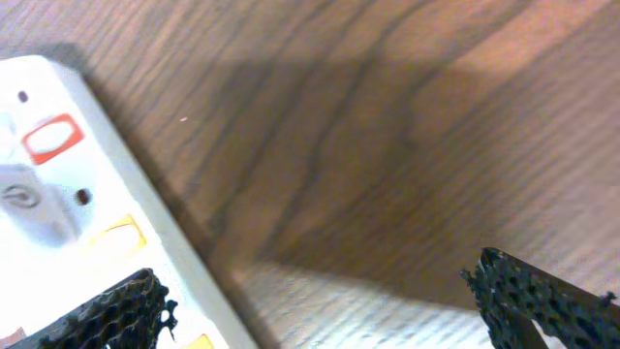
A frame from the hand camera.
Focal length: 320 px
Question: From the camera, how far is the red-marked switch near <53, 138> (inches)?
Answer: Roughly 5.0in.

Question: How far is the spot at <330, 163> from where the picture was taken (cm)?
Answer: It's roughly 12.2cm from the lens.

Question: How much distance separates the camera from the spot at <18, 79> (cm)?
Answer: Roughly 13.4cm from the viewpoint.

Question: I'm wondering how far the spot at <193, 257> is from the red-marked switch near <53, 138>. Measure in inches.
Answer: Just about 3.0in.

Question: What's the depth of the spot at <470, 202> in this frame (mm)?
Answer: It's 109mm away.

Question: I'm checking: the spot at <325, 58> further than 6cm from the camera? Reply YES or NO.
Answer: YES

